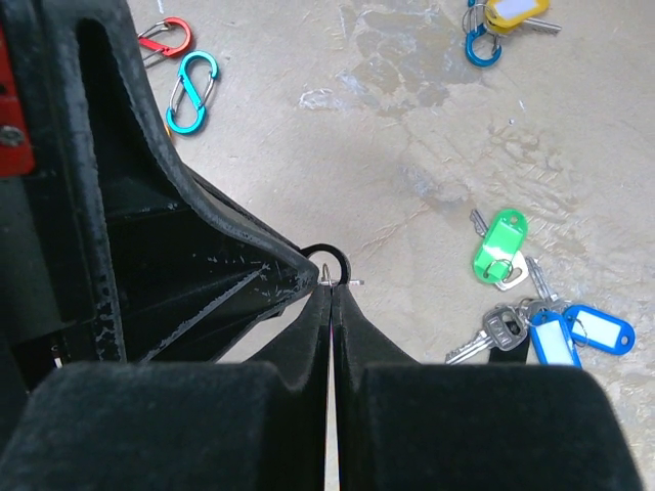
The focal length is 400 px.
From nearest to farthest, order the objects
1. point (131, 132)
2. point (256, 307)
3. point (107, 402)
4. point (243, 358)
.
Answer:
point (107, 402) → point (131, 132) → point (256, 307) → point (243, 358)

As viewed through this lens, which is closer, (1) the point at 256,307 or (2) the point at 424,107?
(1) the point at 256,307

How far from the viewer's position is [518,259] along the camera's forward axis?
248 millimetres

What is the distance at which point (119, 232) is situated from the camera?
0.080m

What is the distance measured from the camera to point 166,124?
0.245m

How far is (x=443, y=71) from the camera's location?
0.251 metres

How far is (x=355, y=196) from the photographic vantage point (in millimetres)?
248

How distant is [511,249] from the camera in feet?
0.801

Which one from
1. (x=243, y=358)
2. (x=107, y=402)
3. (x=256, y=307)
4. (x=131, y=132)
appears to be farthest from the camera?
(x=243, y=358)

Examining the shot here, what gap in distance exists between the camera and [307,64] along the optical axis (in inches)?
9.79

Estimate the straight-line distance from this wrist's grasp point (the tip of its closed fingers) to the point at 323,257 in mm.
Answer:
97

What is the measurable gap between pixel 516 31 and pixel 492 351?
200 mm

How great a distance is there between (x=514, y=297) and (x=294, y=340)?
0.648 ft

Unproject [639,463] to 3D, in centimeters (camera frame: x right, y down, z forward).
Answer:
(19.0, 13.3, 24.8)

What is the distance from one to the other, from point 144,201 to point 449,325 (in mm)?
210

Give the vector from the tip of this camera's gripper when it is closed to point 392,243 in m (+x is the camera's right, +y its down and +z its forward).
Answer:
(0.037, -0.020, 0.098)

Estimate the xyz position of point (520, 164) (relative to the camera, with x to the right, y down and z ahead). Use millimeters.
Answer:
(117, -54, 250)

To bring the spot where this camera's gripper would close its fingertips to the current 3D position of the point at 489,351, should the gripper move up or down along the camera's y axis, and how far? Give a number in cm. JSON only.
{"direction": "down", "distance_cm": 4.6}

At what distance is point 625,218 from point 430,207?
12.5 centimetres

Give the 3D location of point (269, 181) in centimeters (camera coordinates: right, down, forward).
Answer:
(-4.0, -4.2, 24.6)

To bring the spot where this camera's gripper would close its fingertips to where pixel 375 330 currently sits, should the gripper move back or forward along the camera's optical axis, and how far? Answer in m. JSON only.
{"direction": "back", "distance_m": 0.051}

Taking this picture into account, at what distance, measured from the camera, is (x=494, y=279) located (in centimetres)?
24.3

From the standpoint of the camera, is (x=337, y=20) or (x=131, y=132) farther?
(x=337, y=20)

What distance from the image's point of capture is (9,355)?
0.058 m

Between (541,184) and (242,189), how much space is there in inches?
7.36

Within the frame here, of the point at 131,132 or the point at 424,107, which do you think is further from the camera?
the point at 424,107

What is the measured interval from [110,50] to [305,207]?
0.642 ft
